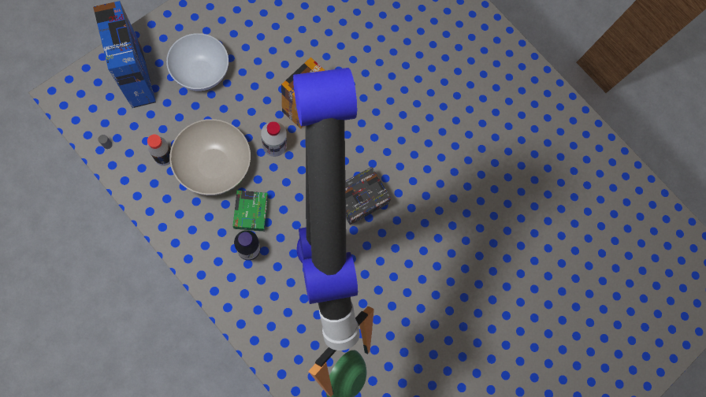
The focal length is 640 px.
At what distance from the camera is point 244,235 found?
1377mm

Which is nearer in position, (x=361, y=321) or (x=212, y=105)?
(x=361, y=321)

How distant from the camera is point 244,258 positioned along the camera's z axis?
147.7 cm

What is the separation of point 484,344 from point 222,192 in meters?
0.708

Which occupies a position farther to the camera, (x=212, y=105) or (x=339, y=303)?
(x=212, y=105)

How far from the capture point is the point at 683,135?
241.6cm

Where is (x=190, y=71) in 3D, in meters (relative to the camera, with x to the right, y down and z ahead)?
(-0.407, -0.319, 1.594)

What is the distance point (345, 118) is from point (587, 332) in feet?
3.212

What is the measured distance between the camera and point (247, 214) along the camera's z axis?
1492 millimetres

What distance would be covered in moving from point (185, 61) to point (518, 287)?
3.258 ft

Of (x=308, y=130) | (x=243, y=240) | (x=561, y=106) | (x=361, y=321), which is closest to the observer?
(x=308, y=130)

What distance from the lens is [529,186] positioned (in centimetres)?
161.0

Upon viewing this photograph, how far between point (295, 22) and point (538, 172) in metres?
0.737

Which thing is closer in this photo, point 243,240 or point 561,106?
point 243,240

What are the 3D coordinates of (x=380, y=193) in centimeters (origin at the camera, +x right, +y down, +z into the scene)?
(6.4, -1.2, 150.8)

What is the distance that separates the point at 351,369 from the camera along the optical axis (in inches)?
44.75

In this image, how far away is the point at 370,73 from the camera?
164.5cm

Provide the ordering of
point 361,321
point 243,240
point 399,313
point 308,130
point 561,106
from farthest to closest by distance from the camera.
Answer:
1. point 561,106
2. point 399,313
3. point 243,240
4. point 361,321
5. point 308,130

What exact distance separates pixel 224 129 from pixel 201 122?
5.8cm

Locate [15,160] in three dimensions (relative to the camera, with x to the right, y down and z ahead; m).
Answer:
(-1.139, -0.129, 2.148)

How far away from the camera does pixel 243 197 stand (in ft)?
4.925

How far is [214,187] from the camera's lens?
1.518 meters

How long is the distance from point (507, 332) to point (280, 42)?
918mm
